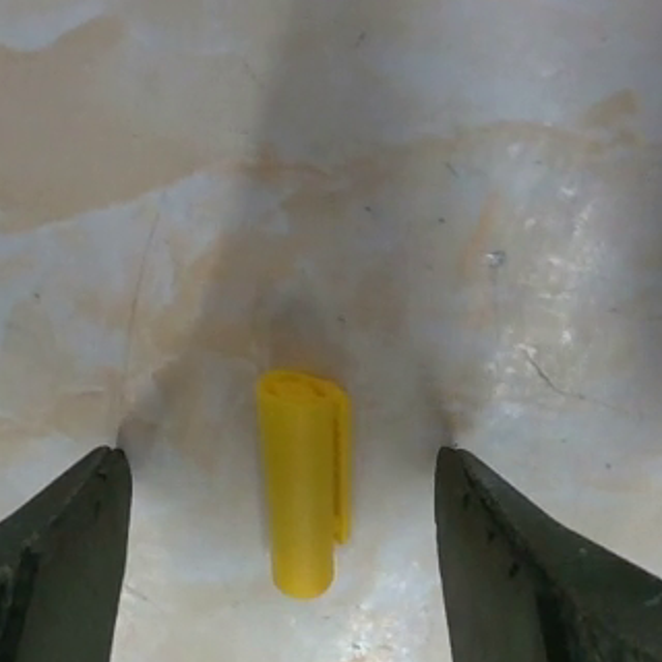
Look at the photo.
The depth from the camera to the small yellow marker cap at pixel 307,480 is 0.15 m.
